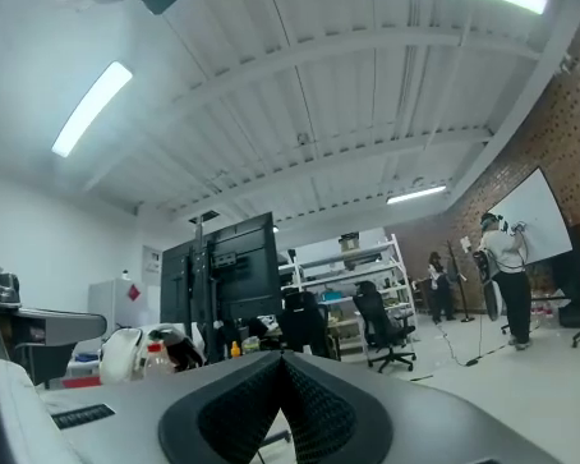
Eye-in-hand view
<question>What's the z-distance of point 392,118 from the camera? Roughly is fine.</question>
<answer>2.3 m</answer>
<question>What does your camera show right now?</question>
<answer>I see a wide, low-angle view of a workspace with black monitors, office chairs, shelves and two people near a brick wall.</answer>
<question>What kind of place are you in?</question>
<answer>An indoor lab or office workspace</answer>
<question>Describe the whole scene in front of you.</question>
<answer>A grey surface fills the foreground, with the backs of black monitors, a bottle and some pale fabric beyond it. Behind them are black office chairs and a white shelving unit holding assorted items. On the right, two people stand near a brick wall with a whiteboard, under a white ceiling with beams and bright lights.</answer>
